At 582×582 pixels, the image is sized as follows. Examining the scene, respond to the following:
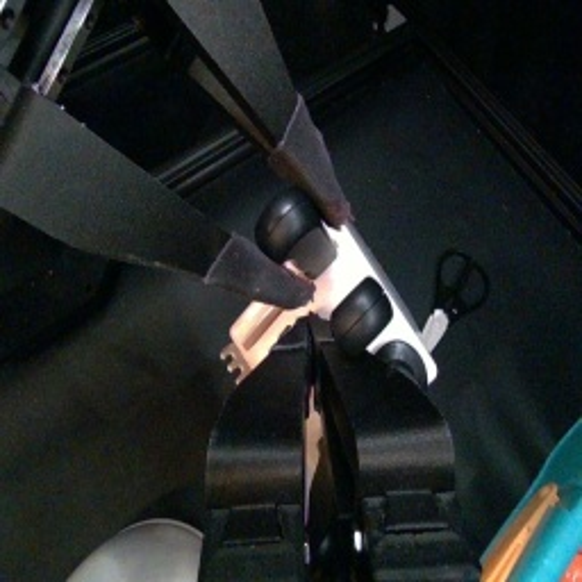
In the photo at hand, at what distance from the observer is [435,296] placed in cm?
30.3

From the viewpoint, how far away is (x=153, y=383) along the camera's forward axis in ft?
0.905

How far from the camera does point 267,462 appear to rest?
0.071 meters

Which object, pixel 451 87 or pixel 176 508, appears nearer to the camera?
pixel 176 508

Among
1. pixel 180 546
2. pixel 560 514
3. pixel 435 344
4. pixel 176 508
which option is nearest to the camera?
pixel 560 514

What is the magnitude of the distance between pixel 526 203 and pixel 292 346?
0.325 m

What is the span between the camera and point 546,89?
316mm

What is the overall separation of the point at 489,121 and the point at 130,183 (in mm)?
387

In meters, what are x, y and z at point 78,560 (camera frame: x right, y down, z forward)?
(-0.142, 0.134, 0.233)

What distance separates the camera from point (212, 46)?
7.8 cm

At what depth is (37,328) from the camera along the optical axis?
269 millimetres

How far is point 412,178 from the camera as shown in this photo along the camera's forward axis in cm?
34.8

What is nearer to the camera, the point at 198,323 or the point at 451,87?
the point at 198,323

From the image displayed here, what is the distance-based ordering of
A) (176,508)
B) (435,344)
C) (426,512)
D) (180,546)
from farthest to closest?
(435,344), (176,508), (180,546), (426,512)

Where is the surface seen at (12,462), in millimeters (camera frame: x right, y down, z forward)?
(-202, 94, 255)

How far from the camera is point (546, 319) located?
0.970 ft

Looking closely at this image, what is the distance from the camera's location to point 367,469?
0.072 metres

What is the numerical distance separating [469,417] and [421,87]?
271 millimetres

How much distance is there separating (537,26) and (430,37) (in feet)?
0.365

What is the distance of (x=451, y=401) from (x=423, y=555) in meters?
0.231

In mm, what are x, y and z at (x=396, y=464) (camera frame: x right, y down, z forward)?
(21, 26, 70)

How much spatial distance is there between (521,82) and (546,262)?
0.129 meters
